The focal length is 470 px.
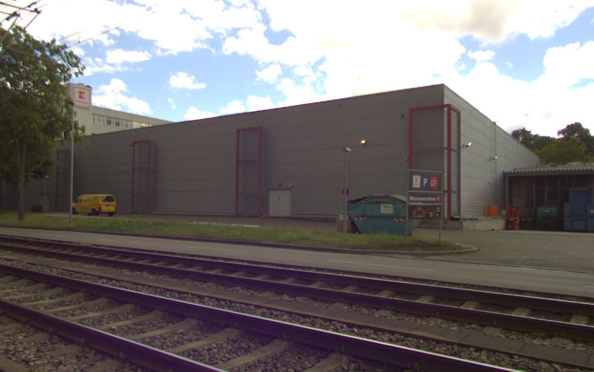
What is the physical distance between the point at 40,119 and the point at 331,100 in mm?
22716

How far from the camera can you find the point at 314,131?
3800 cm

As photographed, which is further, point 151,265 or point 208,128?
point 208,128

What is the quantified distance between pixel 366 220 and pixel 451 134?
1144 centimetres

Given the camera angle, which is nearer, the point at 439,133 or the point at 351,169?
the point at 439,133

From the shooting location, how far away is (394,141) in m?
34.6

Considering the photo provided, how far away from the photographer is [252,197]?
4093 cm

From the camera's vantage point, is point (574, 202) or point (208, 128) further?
point (574, 202)

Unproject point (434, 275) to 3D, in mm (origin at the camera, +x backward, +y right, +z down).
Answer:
(-11189, 3125, 1984)

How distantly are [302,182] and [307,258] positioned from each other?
23796mm

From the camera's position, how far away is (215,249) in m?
17.4

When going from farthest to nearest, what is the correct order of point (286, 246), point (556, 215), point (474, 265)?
point (556, 215) → point (286, 246) → point (474, 265)

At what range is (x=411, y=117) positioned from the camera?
3355cm

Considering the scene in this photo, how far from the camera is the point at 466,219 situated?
32.6m

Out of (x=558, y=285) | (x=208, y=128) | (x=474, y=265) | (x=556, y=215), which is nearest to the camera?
(x=558, y=285)

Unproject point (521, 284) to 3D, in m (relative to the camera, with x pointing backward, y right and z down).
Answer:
(-9.98, 4.46, 1.92)

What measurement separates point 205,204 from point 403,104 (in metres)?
20.1

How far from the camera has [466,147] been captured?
37.3 metres

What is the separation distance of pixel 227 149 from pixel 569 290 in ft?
116

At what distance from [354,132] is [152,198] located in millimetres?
23140

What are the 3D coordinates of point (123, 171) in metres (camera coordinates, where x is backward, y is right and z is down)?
(-50.49, -19.31, -1.54)

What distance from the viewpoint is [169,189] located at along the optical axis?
4635cm

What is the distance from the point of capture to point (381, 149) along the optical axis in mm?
35039
